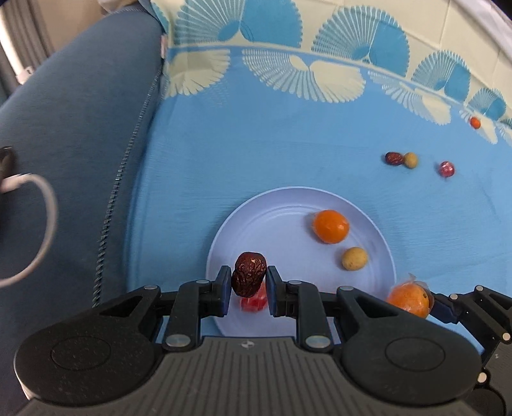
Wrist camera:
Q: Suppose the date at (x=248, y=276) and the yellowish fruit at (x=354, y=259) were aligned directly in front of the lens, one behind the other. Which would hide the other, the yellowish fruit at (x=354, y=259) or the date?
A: The date
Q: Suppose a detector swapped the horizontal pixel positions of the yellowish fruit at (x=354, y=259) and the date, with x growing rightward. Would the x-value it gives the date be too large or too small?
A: Too large
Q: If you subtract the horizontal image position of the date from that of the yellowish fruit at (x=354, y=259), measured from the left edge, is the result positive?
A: Yes
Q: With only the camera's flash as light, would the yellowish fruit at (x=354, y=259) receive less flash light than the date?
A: Yes
